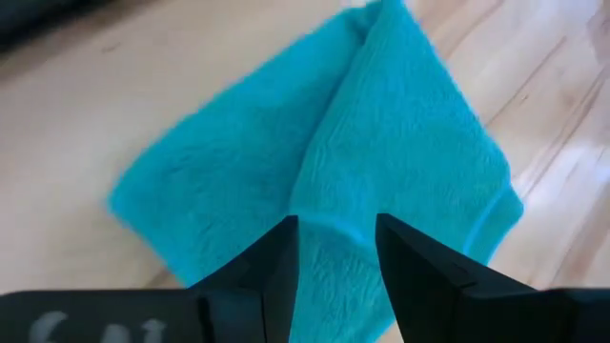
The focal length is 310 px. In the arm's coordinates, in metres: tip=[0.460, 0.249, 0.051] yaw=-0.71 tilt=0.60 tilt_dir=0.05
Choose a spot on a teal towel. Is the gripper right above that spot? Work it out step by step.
Teal towel: at (341, 138)
Where the gripper would land: (285, 218)
Gap right in the image: about 0.020 m
Gap up in the image: about 0.038 m
Image right, in the arm's axes = (cos(yaw), sin(yaw)) = (cos(-0.71), sin(-0.71)) = (0.758, -0.652)
Image up, in the arm's axes = (-sin(yaw), cos(yaw)) = (0.652, 0.758)
Move = gap right * image right + gap up * image up = 0.020 * (0.758, -0.652) + 0.038 * (0.652, 0.758) = (0.040, 0.016) m
New position = tip + move = (0.460, 0.249) + (0.040, 0.016) = (0.500, 0.265) m
Distance to move = sqrt(0.040^2 + 0.016^2) = 0.043 m
Lined up (within 0.02 m)? 0.043 >= 0.02, so no
